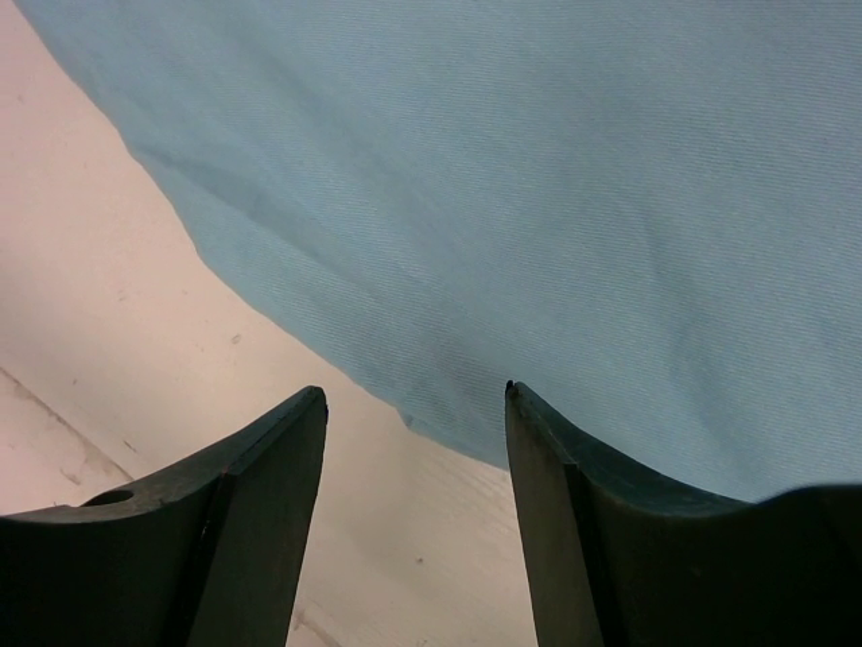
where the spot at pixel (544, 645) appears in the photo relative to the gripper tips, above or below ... Below
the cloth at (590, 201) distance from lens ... 22 centimeters
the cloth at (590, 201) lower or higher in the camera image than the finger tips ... Higher
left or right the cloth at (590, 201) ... Right
